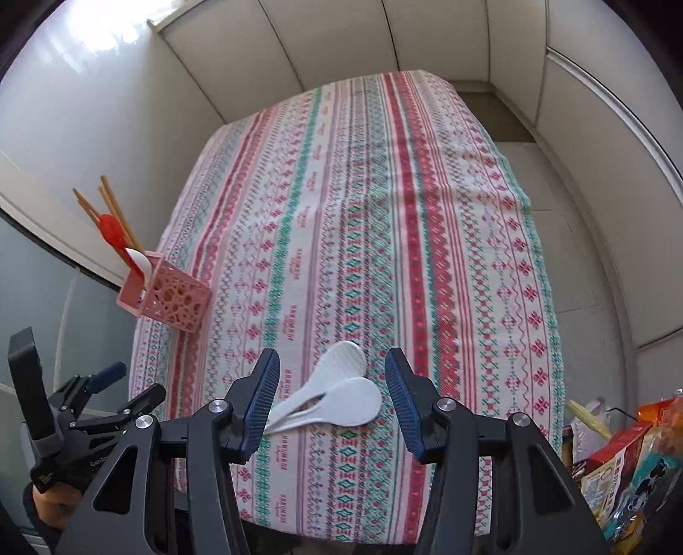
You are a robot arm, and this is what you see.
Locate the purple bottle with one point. not visible
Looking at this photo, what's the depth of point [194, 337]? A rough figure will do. 0.32 m
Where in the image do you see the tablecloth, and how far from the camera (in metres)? [427, 239], 0.28 m
